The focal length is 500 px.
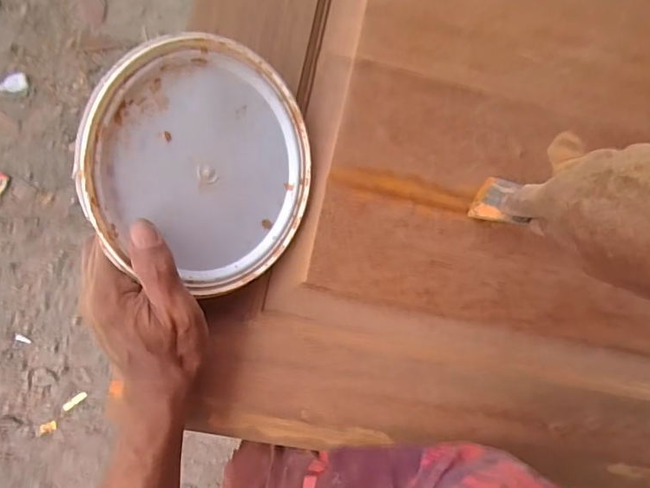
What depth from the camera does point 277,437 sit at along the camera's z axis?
417 mm

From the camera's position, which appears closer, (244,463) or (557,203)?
(557,203)

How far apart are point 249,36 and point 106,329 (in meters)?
0.245

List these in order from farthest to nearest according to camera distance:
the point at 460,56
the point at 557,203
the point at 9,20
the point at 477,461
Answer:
the point at 9,20
the point at 460,56
the point at 477,461
the point at 557,203

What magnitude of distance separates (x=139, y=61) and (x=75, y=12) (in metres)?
0.984

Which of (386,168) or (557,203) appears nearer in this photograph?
(557,203)

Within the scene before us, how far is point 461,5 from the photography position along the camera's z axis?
1.403 ft

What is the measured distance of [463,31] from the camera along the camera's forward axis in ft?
1.406

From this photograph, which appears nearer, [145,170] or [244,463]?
[145,170]

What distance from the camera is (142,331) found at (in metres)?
0.314

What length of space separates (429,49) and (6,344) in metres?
1.128

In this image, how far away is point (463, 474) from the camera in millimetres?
361

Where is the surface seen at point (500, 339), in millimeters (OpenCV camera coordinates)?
(153, 84, 454)

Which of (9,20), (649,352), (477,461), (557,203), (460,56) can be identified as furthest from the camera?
(9,20)

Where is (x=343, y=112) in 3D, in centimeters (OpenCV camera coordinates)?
(1.4, -10.8, 41.4)

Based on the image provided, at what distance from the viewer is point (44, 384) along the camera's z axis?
1.110 metres

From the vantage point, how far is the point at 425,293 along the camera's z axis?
17.26 inches

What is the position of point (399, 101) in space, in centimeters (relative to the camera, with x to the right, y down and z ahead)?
(6.1, -11.9, 42.2)

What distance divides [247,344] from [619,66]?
40.1cm

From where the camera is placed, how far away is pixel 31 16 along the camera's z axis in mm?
1069

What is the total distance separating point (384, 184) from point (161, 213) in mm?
186

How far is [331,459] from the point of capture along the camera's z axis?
0.404m

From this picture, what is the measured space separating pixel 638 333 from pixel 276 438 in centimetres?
34.7
